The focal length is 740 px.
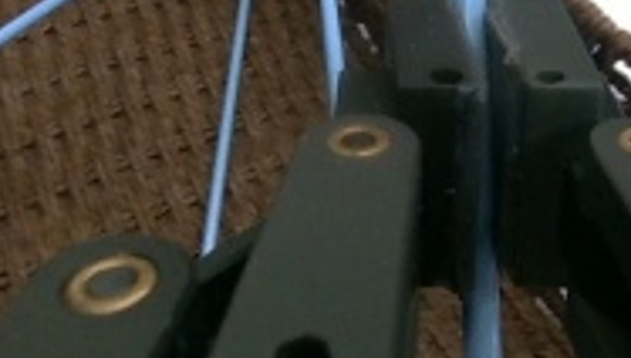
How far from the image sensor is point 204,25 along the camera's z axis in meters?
0.344

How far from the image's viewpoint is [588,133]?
0.256ft

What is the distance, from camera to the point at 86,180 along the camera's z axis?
29.1cm

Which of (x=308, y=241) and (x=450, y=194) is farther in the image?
(x=450, y=194)

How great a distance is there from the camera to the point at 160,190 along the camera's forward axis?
29.3cm

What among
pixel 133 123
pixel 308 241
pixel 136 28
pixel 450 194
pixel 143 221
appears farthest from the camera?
pixel 136 28

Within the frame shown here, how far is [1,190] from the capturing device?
284mm

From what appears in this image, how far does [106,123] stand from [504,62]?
241mm

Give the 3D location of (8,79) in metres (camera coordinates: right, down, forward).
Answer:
(-0.122, -0.041, 0.312)

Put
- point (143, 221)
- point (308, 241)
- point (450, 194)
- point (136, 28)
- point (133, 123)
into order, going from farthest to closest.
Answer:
point (136, 28) → point (133, 123) → point (143, 221) → point (450, 194) → point (308, 241)

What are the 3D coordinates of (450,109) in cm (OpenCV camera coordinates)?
(1.6, -0.8, 8.6)

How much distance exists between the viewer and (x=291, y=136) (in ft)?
1.039

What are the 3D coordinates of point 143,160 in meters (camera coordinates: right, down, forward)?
(-0.066, -0.008, 0.300)

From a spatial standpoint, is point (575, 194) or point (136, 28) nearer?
point (575, 194)

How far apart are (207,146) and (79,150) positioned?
1.89 inches

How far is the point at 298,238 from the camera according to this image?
0.066 metres

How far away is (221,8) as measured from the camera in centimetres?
35.1

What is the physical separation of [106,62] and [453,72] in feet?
0.851

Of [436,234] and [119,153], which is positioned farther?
[119,153]

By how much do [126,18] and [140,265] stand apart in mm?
290

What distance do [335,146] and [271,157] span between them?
23.1 centimetres

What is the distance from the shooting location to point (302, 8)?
359 millimetres

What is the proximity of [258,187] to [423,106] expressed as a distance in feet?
0.712
